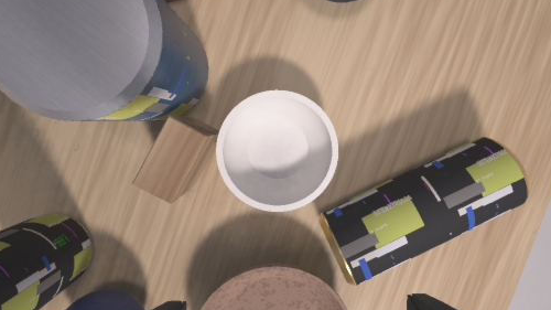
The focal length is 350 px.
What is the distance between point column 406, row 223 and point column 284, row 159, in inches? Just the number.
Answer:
4
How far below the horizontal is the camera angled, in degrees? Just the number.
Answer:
84
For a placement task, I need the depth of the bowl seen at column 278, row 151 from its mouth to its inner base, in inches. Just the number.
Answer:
1
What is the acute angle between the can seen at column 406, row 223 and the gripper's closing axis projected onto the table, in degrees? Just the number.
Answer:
24
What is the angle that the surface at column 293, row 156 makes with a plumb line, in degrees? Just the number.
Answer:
90
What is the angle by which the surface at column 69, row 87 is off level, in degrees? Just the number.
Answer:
0
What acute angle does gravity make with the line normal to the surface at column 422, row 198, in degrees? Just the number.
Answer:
34
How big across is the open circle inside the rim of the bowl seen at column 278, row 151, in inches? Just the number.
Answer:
3
